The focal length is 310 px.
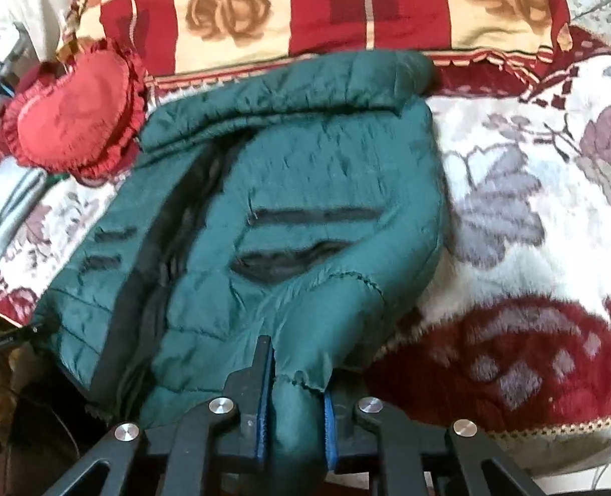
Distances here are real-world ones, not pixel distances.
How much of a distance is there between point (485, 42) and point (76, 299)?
26.73 inches

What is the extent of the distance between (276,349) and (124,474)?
67 mm

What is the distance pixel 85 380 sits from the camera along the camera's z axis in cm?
22.5

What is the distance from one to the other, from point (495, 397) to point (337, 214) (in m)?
0.166

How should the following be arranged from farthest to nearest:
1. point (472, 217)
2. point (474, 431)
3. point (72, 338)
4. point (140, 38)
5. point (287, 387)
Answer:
point (140, 38)
point (72, 338)
point (472, 217)
point (287, 387)
point (474, 431)

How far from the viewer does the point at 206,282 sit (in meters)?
0.226

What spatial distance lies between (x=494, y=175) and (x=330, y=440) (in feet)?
0.832

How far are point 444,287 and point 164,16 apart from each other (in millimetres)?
752

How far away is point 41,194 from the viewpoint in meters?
0.562

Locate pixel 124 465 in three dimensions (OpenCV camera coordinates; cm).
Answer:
(-4.0, 4.8, 4.7)

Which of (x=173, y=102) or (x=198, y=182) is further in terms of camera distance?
(x=173, y=102)

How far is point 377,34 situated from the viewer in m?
0.415

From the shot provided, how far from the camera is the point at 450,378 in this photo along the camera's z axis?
0.163m

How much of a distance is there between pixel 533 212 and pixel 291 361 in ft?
0.724

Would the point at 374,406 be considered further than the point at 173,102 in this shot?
No

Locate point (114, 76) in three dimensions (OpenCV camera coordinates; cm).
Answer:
(-46.6, -44.0, 57.7)

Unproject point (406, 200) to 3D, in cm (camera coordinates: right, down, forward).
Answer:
(6.7, -3.2, 19.6)

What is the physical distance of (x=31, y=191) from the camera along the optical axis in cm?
53.4

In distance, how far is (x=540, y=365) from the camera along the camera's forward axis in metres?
0.140

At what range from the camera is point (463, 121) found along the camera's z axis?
0.293 m

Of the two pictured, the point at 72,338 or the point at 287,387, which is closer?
the point at 287,387

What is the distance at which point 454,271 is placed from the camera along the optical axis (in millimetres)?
193

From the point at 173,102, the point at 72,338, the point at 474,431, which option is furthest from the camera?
the point at 173,102
